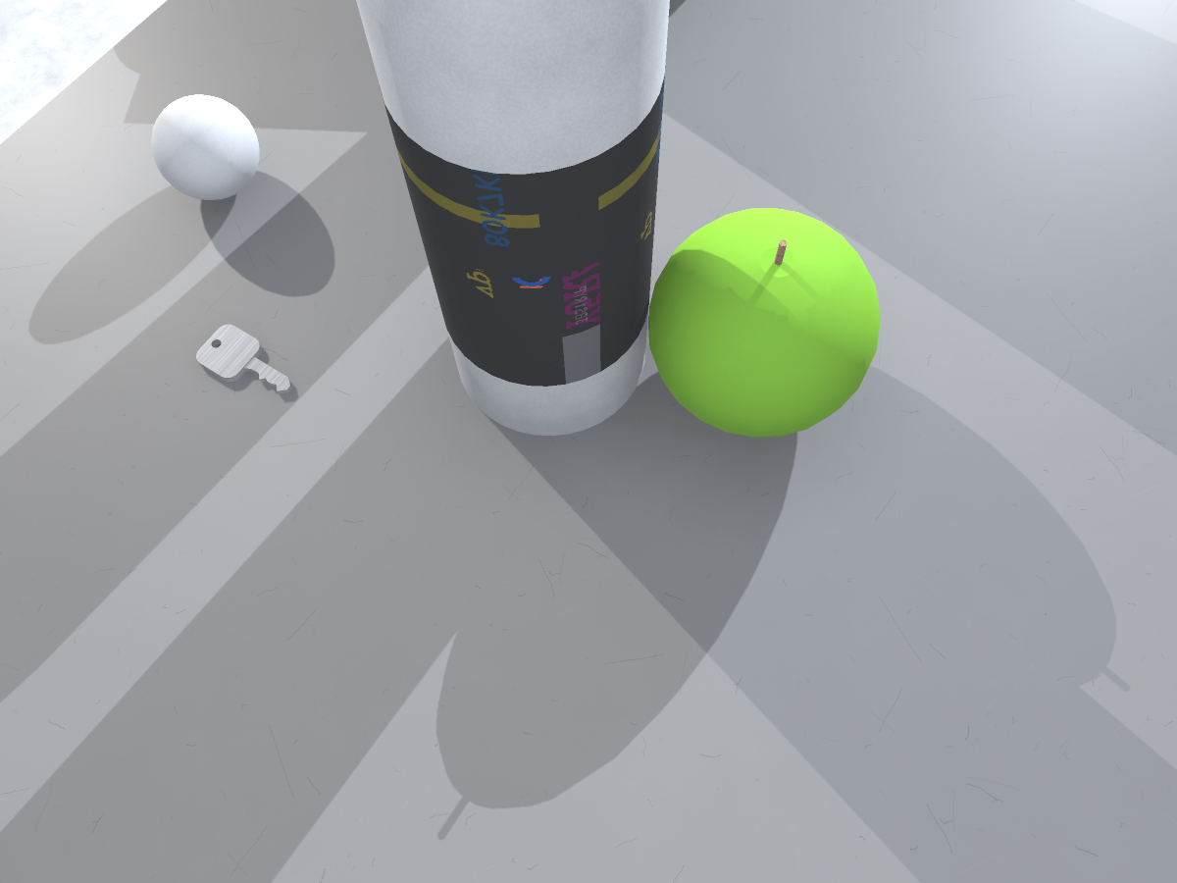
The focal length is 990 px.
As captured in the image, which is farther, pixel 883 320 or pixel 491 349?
pixel 883 320

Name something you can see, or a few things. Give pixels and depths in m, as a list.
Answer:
- ball (205, 147): 0.398 m

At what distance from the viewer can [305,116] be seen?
0.453 metres

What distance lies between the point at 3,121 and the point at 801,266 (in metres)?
1.792

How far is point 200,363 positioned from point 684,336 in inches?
7.76

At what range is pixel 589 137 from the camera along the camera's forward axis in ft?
0.789

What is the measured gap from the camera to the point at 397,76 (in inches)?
9.09

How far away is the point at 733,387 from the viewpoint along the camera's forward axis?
327 mm

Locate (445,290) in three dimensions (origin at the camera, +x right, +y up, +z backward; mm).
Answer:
(-46, 48, -316)

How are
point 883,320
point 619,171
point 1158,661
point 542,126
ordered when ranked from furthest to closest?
1. point 883,320
2. point 1158,661
3. point 619,171
4. point 542,126

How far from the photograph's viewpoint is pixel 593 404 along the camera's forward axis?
0.367 metres

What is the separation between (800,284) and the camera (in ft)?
1.049

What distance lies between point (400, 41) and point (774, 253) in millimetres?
150

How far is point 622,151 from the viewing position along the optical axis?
253mm

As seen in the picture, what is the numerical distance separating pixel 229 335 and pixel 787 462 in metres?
0.228

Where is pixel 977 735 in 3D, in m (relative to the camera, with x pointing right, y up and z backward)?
(0.130, -0.098, -0.330)

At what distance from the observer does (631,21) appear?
218 mm

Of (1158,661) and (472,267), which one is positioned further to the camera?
(1158,661)
